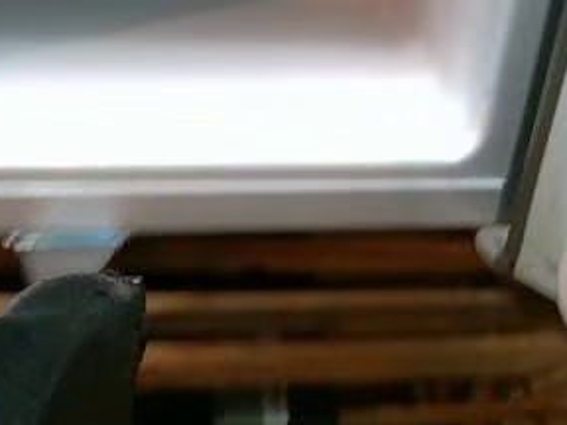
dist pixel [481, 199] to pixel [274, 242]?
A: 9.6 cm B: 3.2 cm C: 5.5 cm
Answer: A
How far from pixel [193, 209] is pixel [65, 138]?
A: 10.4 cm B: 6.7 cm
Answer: B
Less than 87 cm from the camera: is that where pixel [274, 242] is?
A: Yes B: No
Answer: A
